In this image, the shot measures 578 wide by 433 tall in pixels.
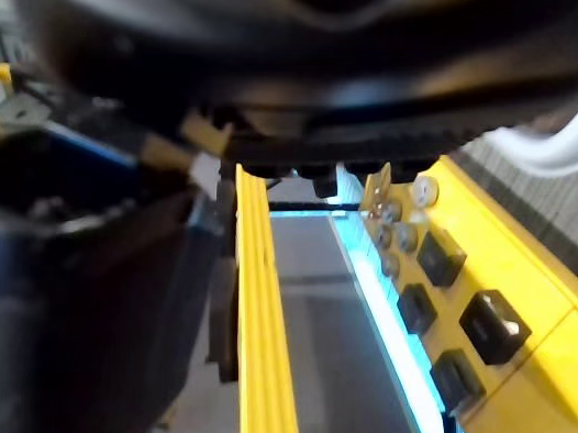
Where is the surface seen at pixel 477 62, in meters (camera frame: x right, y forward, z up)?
(0.028, 0.049, 0.023)

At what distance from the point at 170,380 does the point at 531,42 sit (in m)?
0.087

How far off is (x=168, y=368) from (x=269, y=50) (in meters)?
0.061

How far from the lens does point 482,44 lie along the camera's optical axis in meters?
0.048

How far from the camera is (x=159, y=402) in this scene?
6.8cm

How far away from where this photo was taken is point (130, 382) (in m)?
0.062

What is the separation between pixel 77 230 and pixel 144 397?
39 mm

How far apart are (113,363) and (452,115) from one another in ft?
0.236

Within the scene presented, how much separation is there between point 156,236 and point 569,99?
0.074m

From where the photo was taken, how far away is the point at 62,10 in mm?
48

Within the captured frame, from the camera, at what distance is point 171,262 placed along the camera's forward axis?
0.194ft

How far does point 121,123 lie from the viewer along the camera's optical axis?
2.21 inches

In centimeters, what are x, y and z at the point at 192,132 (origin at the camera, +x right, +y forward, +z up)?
(-1.7, 6.1, 1.5)

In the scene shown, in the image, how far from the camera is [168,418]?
72 millimetres

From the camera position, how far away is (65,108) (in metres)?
0.055

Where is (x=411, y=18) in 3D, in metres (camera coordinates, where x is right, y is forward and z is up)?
(0.017, 0.046, 0.027)

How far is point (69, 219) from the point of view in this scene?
4.8 centimetres
